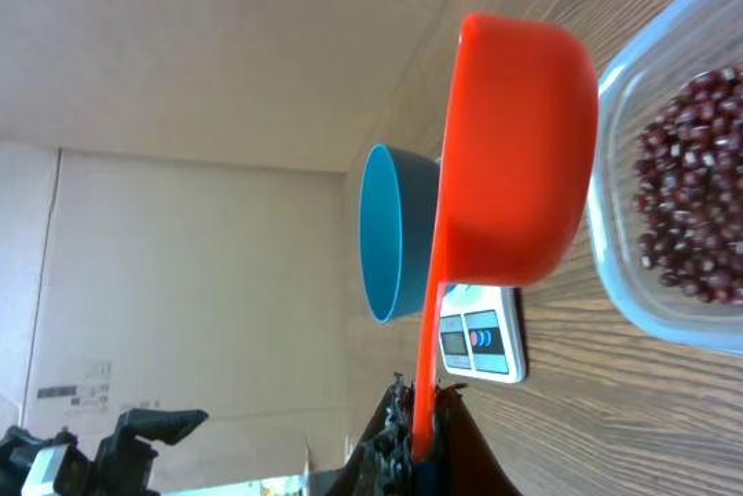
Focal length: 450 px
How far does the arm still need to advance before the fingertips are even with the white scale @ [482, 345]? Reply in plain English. 10.3 inches forward.
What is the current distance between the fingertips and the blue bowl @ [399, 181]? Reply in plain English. It measures 11.0 inches.
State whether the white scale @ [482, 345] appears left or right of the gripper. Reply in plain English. From what I can see, right.
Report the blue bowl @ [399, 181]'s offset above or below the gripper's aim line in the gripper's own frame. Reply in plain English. Move the gripper 1.2 inches down.
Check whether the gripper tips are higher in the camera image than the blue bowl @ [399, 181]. No.
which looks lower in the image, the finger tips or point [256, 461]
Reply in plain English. In the image, point [256, 461] appears lower than the finger tips.
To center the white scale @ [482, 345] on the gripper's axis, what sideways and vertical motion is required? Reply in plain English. Move 1.7 inches right and 7.1 inches down.
